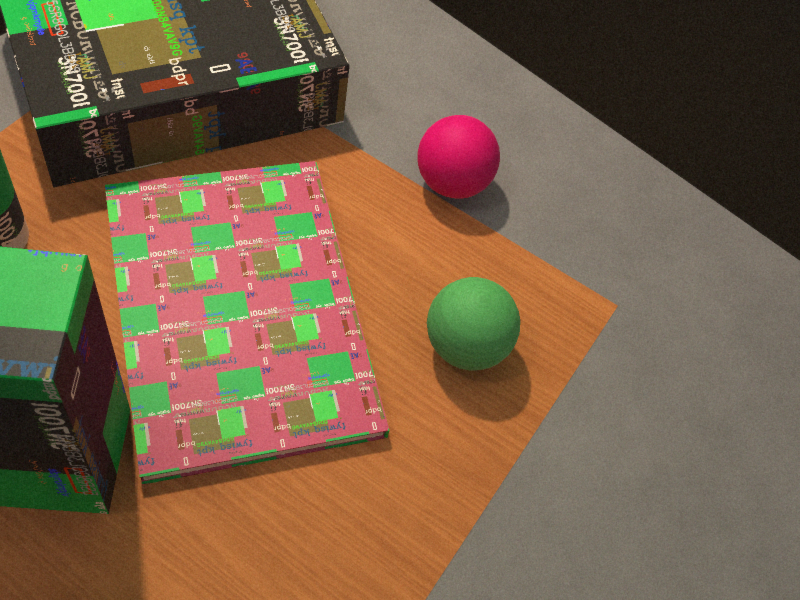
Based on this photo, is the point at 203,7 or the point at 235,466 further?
the point at 203,7

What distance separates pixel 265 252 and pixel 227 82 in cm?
11.6

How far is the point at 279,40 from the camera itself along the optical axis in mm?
622

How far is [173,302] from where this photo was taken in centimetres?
55.5

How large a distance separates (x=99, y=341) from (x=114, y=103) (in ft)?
0.670

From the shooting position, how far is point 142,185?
599mm

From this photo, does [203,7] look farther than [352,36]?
No

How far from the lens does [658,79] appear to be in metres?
0.855

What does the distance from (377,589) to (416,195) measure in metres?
0.275

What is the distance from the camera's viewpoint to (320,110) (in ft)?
2.118

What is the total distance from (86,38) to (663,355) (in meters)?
0.432

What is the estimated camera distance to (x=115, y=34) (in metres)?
0.606

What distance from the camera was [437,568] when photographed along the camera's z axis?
19.67 inches

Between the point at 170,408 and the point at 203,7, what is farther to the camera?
the point at 203,7

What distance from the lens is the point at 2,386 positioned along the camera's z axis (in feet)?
1.203

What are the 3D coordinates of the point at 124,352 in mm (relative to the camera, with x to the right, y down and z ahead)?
(-165, 31, 545)

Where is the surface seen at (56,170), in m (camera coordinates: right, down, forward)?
(-0.223, -0.084, 0.591)
